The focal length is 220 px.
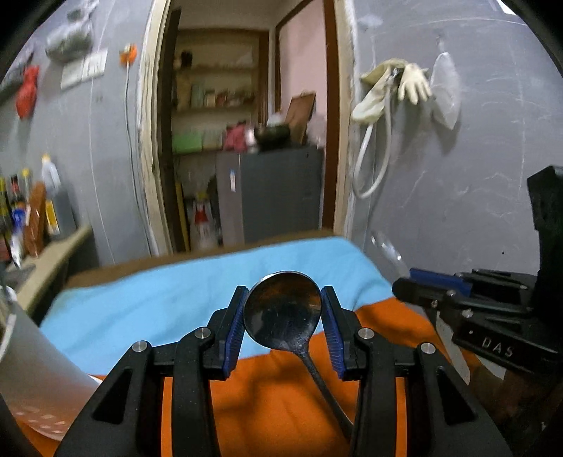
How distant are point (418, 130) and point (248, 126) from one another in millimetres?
1250

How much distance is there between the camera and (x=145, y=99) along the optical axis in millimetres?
430

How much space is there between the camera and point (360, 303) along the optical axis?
240mm

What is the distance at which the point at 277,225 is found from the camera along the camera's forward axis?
119.9cm

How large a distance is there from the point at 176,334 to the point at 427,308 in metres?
0.22

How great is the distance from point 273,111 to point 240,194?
3.545 feet

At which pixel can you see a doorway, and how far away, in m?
[246,141], 1.347 m

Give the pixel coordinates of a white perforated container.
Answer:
[31, 380]

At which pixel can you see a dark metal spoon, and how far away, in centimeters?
[283,311], 10.3 centimeters

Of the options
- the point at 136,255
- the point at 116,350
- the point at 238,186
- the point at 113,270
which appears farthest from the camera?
the point at 238,186

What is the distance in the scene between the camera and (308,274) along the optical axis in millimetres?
278

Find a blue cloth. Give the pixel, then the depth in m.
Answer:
[168, 299], 0.213 m

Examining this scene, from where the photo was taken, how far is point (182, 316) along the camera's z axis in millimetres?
200

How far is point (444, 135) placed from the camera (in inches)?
19.20

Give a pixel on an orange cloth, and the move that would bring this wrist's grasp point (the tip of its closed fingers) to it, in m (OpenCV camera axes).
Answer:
(281, 397), offset (-0.001, 0.092, 0.006)

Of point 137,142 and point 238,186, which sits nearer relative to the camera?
point 137,142

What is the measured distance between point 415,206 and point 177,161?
1.73m

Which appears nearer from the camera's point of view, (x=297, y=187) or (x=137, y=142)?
(x=137, y=142)

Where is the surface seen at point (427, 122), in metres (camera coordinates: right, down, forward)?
(0.489, -0.386, 0.530)

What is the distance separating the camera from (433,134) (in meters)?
0.53

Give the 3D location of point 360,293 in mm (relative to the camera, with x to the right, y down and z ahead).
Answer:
(96, 70, 251)

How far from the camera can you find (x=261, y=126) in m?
1.14
